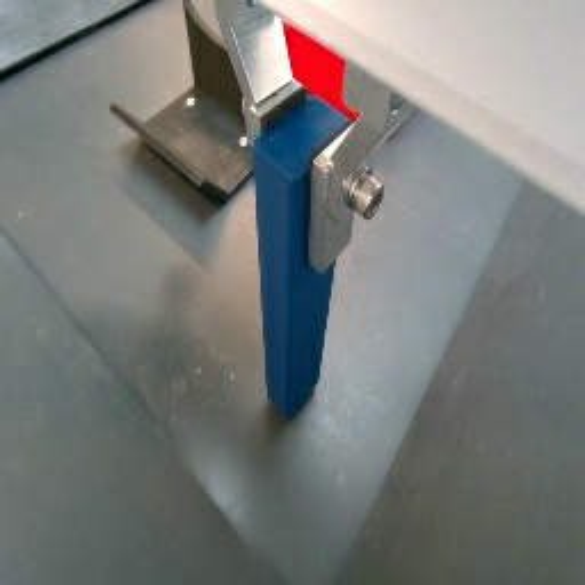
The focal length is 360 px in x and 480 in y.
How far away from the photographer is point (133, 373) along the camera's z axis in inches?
9.88

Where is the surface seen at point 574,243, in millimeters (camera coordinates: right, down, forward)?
(201, -26, 246)

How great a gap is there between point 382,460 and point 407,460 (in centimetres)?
2.0

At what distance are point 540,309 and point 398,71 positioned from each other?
0.209 metres

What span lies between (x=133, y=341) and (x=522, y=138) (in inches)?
10.05

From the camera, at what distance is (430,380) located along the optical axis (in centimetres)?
25.6

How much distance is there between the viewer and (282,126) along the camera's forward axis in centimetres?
13.1

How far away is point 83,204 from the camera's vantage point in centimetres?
32.0

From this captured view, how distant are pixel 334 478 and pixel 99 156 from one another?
1.020 ft

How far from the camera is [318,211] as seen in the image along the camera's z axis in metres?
0.128

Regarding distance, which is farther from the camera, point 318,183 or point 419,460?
point 419,460

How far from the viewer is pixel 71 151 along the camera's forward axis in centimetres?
35.0

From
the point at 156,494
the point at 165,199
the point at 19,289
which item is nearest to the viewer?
the point at 156,494

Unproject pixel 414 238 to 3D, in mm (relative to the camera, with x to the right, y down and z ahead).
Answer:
(114, -36, 315)

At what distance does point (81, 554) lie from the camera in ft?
0.497

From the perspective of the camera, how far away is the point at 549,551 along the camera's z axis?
14.2cm

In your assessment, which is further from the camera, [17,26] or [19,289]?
[17,26]

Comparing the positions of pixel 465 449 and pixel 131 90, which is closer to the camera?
pixel 465 449

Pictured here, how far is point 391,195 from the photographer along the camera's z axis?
33.8 cm

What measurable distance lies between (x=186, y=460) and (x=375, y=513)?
4.67 inches

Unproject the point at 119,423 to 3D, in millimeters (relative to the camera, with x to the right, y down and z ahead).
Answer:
(-99, 59, 211)

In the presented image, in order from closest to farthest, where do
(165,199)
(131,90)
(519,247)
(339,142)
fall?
(339,142) → (519,247) → (165,199) → (131,90)

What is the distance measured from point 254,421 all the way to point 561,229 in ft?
0.819
